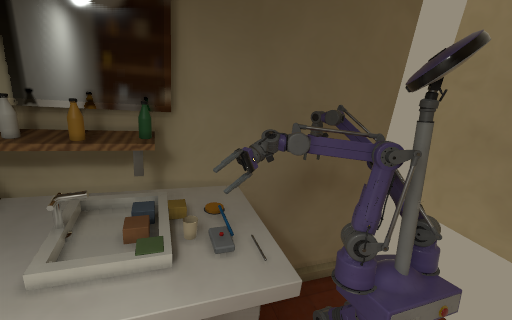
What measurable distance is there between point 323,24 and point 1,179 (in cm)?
183.4

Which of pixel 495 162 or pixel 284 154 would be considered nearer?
pixel 284 154

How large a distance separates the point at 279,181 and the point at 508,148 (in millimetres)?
2574

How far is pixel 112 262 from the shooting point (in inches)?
31.43

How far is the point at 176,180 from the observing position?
4.892 ft

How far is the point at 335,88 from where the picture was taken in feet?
5.440

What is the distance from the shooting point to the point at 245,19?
1.333 metres

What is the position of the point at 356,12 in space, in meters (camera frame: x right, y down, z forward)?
(0.603, -0.885, 1.535)

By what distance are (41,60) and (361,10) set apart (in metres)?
1.672

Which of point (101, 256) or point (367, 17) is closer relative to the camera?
point (101, 256)

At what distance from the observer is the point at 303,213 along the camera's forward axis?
1.920 m

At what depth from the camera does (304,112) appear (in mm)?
1637

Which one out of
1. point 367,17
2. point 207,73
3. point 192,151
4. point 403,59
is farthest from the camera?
point 403,59

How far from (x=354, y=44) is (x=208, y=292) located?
5.210ft

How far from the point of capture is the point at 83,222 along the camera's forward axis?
1.057 meters

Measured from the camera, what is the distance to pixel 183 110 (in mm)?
1376

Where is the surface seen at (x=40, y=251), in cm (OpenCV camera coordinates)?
(-68.4, 29.0, 81.1)

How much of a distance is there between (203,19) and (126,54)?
0.407 m

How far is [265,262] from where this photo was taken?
37.32 inches

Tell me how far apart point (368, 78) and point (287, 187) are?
36.13 inches

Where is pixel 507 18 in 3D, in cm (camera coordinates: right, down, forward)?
(255.0, -143.5, 259.2)

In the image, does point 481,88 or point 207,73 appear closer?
point 207,73

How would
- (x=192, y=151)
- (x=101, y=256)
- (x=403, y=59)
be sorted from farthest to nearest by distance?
(x=403, y=59) → (x=192, y=151) → (x=101, y=256)
